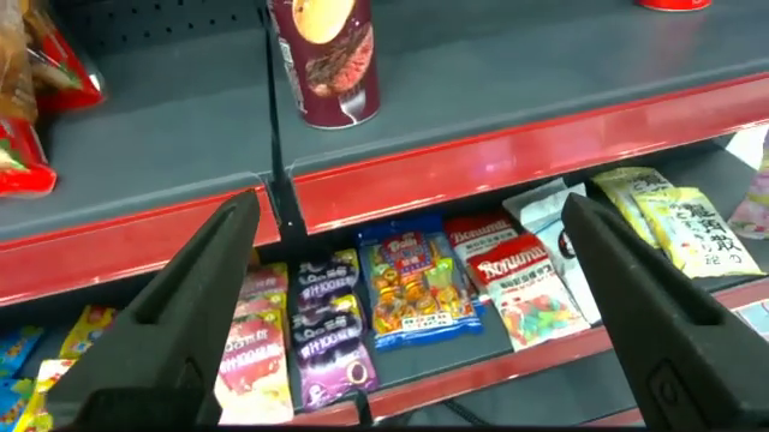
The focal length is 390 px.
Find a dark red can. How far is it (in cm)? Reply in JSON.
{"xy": [323, 53], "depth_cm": 25.1}
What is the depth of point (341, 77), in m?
0.26
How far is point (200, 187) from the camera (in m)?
0.26
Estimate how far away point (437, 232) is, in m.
0.71
